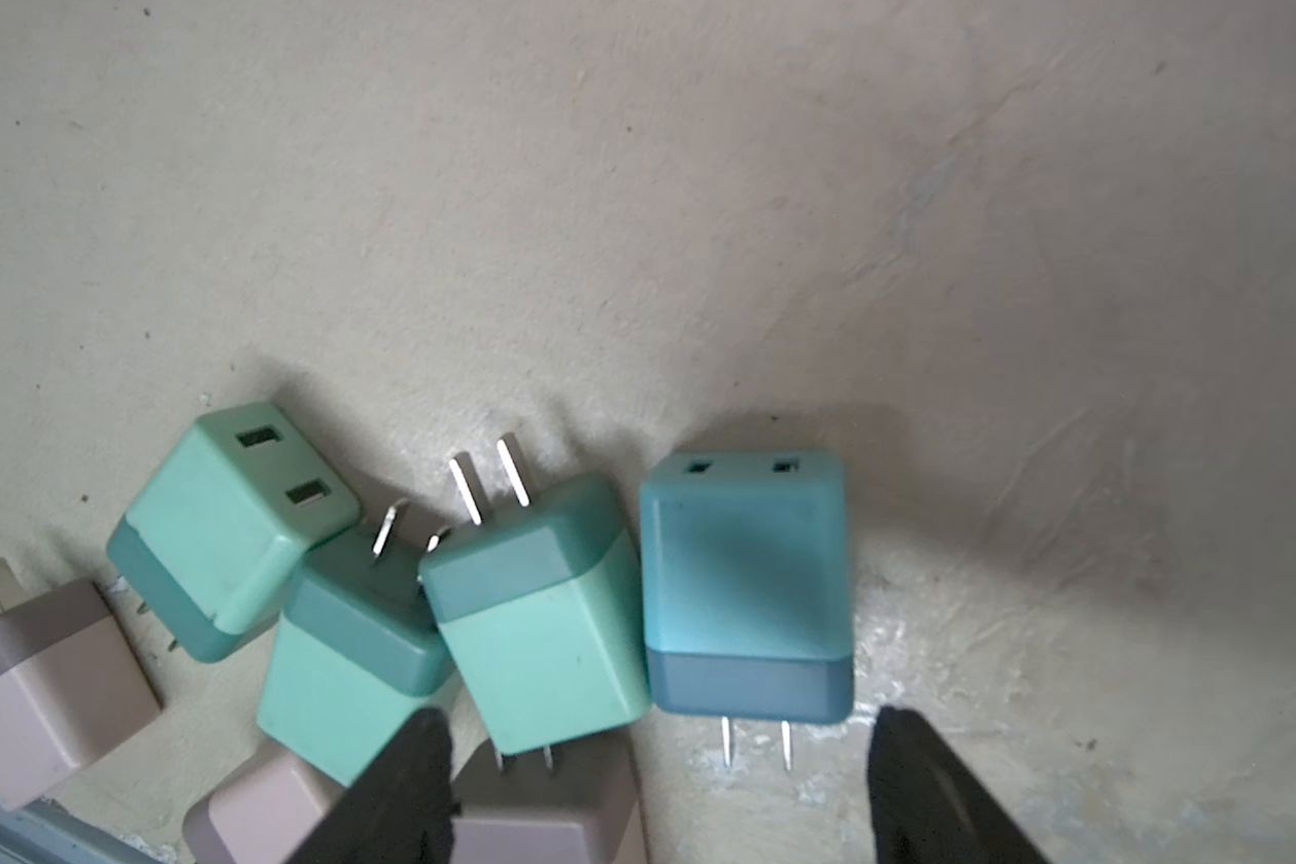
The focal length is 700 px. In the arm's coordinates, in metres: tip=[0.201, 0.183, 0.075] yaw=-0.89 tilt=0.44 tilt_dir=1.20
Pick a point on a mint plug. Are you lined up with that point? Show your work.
Mint plug: pixel (543, 615)
Spot straight below the gripper: (713, 629)
Offset right in the picture ≈ -0.037 m
Offset up in the picture ≈ -0.003 m
Picture right, in the arm's axes = (cos(yaw), sin(yaw)) = (cos(-0.89), sin(-0.89)) = (0.629, -0.777)
Picture up, in the arm's axes = (-sin(yaw), cos(yaw)) = (0.777, 0.629)
Move = offset right * picture right + offset up * picture up = -0.037 * (0.629, -0.777) + (-0.003) * (0.777, 0.629) = (-0.026, 0.027) m
Goal = tip + move = (0.201, 0.183) + (-0.026, 0.027) = (0.175, 0.210) m
Length of the move = sqrt((-0.026)^2 + 0.027^2) = 0.037 m
Lined up (within 0.02 m)? 0.037 >= 0.02, so no
